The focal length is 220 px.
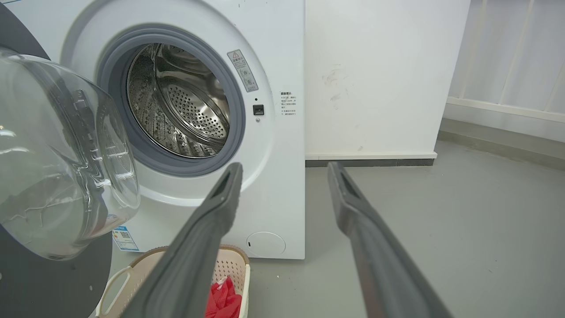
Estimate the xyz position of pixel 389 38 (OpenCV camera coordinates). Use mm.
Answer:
(451, -486, 891)

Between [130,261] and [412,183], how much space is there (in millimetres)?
1172

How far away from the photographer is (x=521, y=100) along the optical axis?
115.1 cm

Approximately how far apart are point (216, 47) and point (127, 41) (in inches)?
7.31

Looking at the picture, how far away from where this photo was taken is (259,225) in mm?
605

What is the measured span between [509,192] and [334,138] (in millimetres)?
778

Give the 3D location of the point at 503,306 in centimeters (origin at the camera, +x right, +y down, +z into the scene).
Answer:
(57.2, 38.4, 52.1)

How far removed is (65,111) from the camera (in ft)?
0.956

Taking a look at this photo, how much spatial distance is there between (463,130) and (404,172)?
0.655 meters

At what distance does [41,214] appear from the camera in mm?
253

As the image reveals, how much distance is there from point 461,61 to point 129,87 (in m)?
1.694

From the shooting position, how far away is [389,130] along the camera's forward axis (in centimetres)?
106.2

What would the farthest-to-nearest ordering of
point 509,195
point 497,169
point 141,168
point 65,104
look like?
1. point 497,169
2. point 509,195
3. point 141,168
4. point 65,104

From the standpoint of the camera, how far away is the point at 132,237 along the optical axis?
679 mm

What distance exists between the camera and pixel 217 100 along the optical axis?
2.822 feet

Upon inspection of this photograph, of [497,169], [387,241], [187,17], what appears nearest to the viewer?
[387,241]

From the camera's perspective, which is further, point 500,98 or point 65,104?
point 500,98

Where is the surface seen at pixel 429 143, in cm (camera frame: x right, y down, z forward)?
(74.6, -6.4, 108.0)

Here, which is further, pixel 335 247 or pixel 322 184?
pixel 322 184

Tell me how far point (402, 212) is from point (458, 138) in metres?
0.854

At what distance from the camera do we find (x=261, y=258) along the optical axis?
0.706 meters

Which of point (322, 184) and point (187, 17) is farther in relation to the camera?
point (322, 184)

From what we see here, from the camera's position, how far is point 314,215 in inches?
34.21
